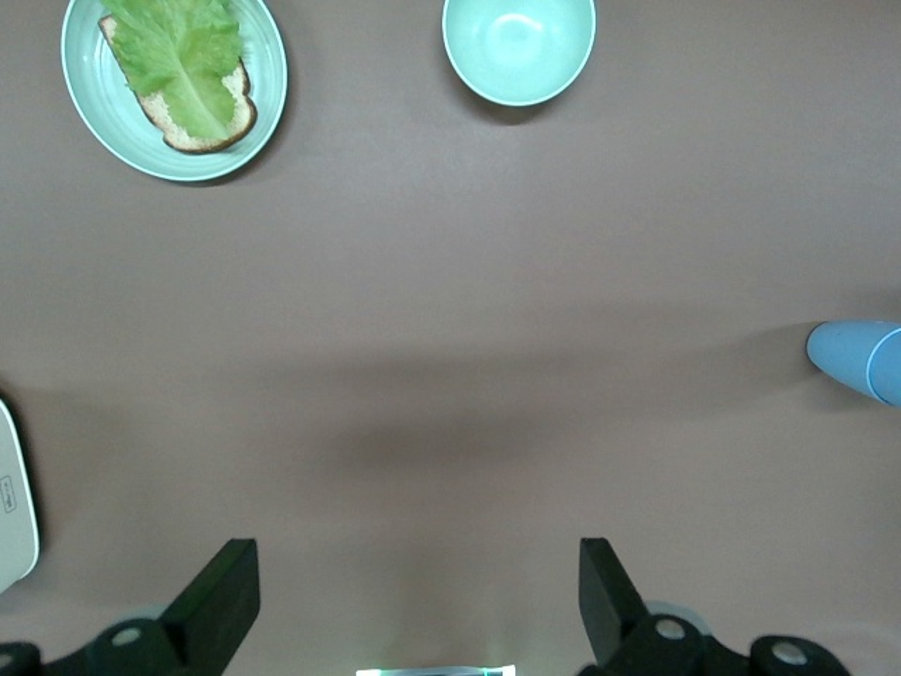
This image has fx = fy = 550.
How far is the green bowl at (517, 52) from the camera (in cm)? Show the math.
Real size ≈ 12.8 cm
Opposite edges: (448, 52), (589, 52)
Apparent size = 589 - 448 = 141 px
Depth = focal length · real size / apparent size = 550 · 12.8 / 141 = 49.9 cm
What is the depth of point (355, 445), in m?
0.605
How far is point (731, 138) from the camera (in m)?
0.557
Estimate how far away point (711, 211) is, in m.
0.572
